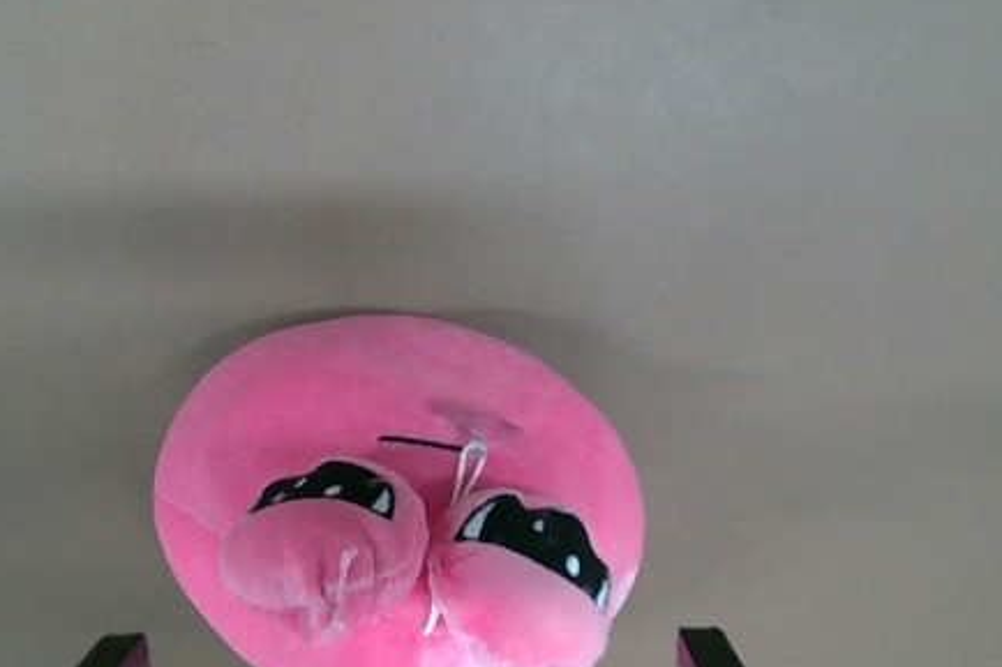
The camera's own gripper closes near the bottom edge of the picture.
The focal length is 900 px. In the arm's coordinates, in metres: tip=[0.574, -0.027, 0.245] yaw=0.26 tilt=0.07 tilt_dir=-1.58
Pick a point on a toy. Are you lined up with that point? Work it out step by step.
Toy: pixel (400, 513)
Where the gripper would land: (444, 429)
Offset right in the image: about -0.010 m
Offset up in the image: about -0.008 m
Image right, in the arm's axes = (cos(yaw), sin(yaw)) = (cos(0.26), sin(0.26)) = (0.966, 0.257)
Image up, in the arm's axes = (-sin(yaw), cos(yaw)) = (-0.257, 0.966)
Move = offset right * image right + offset up * image up = -0.010 * (0.966, 0.257) + (-0.008) * (-0.257, 0.966) = (-0.008, -0.010) m
Target = tip + move = (0.574, -0.027) + (-0.008, -0.010) = (0.566, -0.037) m
Distance to move = sqrt((-0.008)^2 + (-0.010)^2) = 0.013 m
Lined up (within 0.02 m)? 0.013 < 0.02, so yes
